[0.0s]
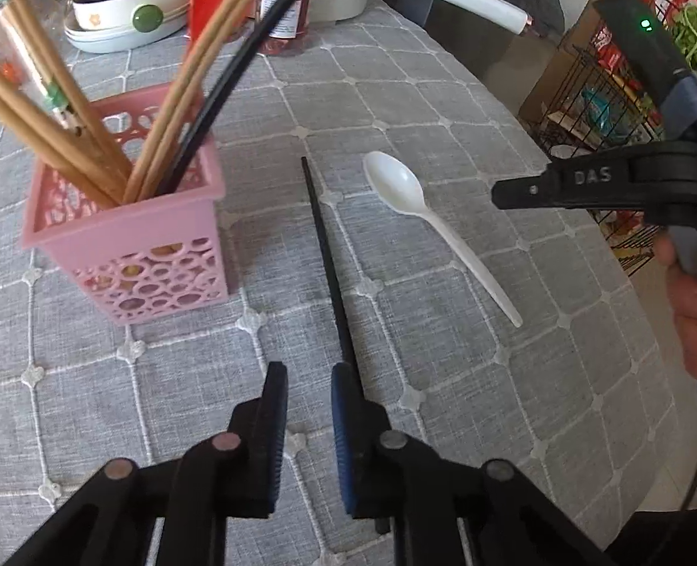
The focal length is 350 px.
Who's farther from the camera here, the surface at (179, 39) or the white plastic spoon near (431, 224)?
the surface at (179, 39)
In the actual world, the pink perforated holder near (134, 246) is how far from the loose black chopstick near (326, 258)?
Looks like 11.9 cm.
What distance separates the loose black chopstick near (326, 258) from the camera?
Around 21.2 cm.
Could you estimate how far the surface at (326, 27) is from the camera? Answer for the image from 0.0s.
It's about 34.8 cm away.
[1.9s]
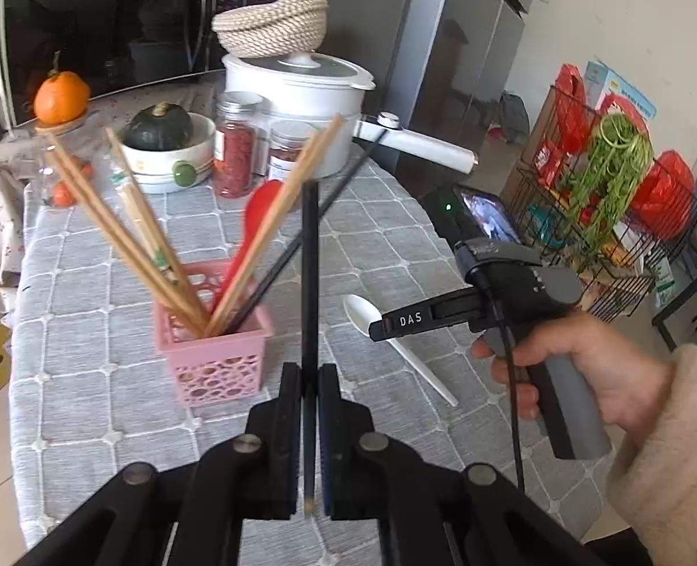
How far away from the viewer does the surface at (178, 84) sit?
The camera is 54.5 cm from the surface at (178, 84).
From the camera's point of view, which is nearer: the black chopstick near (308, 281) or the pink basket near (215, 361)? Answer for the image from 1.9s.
The black chopstick.
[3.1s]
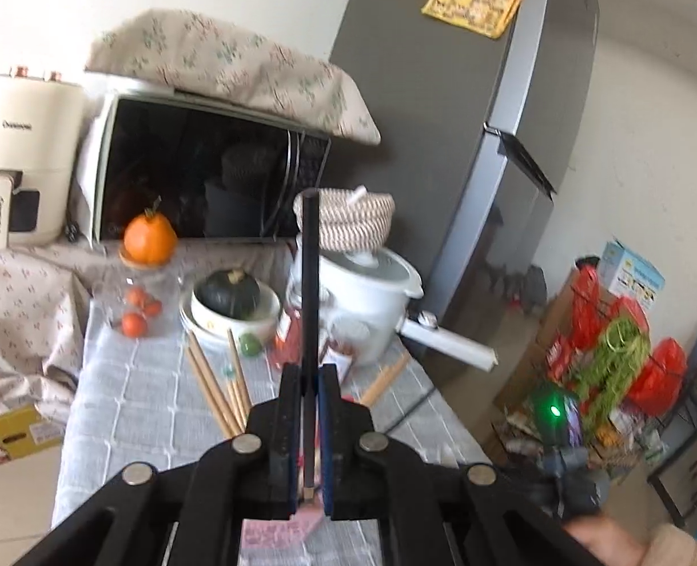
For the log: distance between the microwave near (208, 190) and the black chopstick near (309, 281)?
Roughly 54.0 cm in a straight line.
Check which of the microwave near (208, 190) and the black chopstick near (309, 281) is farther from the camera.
The microwave is the more distant one.
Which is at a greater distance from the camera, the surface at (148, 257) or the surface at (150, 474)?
Probably the surface at (148, 257).
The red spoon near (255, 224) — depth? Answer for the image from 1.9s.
25.1 cm, roughly.
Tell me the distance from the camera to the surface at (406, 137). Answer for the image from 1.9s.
52.6 cm from the camera.
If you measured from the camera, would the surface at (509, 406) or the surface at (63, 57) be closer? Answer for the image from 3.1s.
The surface at (63, 57) is closest.
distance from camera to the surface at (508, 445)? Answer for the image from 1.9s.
Estimated at 30.0 cm.
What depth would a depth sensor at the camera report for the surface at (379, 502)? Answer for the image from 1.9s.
Approximately 6.2 cm.
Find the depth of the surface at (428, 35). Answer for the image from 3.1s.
That's 69.9 cm.
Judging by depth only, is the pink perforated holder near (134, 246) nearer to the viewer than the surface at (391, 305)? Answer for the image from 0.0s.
yes
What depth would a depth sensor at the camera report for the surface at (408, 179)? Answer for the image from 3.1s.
79.5 cm from the camera.
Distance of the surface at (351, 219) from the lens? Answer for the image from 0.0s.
Roughly 23.2 cm from the viewpoint.
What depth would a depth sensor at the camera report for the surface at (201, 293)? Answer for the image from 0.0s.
17.0 cm or so.
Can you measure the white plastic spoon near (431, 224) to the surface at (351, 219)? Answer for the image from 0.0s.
They're about 5.9 cm apart.
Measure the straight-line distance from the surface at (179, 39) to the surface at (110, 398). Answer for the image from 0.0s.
Best guess: 37.5 cm.
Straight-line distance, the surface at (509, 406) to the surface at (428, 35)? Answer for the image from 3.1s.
93.2 cm or so.
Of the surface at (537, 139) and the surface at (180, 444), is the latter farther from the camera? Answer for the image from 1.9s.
no
